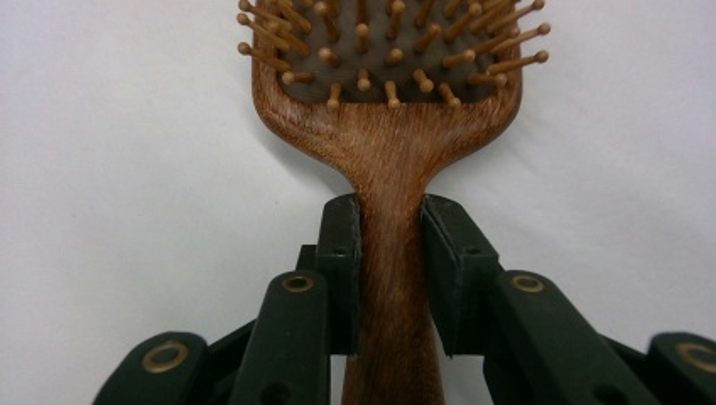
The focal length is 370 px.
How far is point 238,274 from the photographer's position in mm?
114

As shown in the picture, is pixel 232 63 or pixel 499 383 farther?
pixel 232 63

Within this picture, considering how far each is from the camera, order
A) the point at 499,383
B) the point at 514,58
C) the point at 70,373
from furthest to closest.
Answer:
the point at 70,373 → the point at 514,58 → the point at 499,383

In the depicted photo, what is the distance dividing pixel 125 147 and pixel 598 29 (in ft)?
0.556

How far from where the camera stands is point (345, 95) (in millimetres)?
89

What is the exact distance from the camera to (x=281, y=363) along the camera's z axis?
0.049 m

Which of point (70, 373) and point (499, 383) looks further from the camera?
point (70, 373)

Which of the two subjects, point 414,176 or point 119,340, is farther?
point 119,340

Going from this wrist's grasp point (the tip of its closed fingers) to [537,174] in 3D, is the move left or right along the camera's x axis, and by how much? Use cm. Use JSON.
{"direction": "right", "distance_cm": 5.0}

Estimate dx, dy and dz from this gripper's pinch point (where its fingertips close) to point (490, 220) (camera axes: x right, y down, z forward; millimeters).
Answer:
(33, -1, 3)

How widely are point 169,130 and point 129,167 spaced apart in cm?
1.8

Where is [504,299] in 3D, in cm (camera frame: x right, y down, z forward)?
(2.5, 1.7, 6.2)

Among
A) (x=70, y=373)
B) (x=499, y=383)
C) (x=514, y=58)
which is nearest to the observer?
(x=499, y=383)

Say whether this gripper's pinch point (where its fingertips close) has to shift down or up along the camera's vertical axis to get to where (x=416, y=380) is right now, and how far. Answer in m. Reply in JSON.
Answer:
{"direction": "down", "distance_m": 0.032}

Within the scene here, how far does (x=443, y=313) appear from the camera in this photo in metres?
0.076

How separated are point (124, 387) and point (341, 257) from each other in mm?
38

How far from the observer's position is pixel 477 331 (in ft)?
0.234

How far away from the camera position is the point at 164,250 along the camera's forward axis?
0.381 ft

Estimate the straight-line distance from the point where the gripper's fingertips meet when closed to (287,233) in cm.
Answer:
3.1

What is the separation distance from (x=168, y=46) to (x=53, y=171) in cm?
5.8

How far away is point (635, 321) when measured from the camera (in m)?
0.109

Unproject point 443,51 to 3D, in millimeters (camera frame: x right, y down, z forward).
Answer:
(20, -35, 85)

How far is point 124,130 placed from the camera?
125mm

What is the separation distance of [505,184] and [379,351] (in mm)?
69

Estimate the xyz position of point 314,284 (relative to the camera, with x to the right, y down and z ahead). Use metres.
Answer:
(-0.007, 0.015, 0.065)

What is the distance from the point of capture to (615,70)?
4.95 inches

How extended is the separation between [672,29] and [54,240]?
8.71 inches
